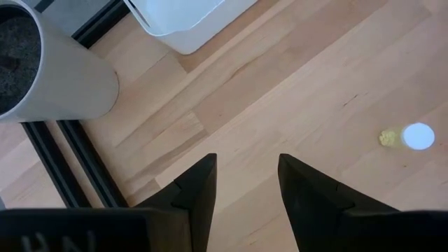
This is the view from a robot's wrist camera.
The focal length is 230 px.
Homework: given the wrist camera view, must the robot's hand move up or down to point directly at the plant pot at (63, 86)? -> Up.
Along the direction of approach, how far does the white cap lie ahead of the tips? -> Still 0.11 meters.
Does reaching the white cap mean moving the hand left or right? -> Looks like right.
In the direction the gripper is pointing, how far off is the plant pot? -> About 0.15 meters, forward only.
